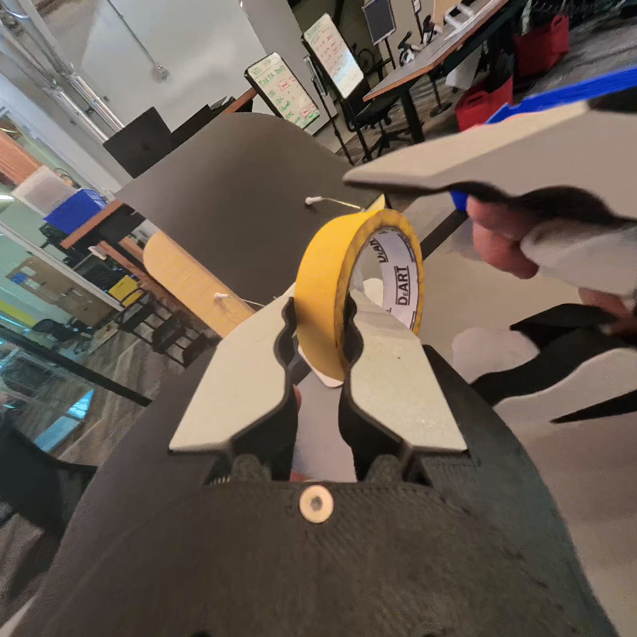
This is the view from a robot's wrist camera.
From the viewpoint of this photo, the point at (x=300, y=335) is 131mm away.
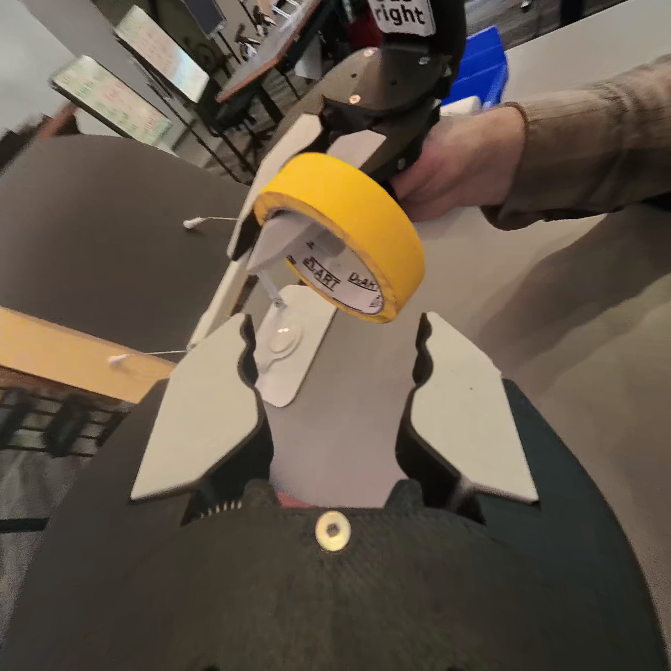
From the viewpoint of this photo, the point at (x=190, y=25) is 4630mm away.
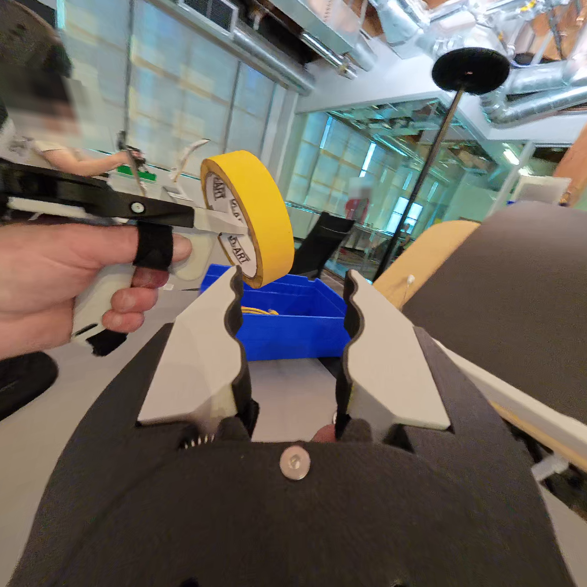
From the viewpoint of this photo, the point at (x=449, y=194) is 4611mm away.
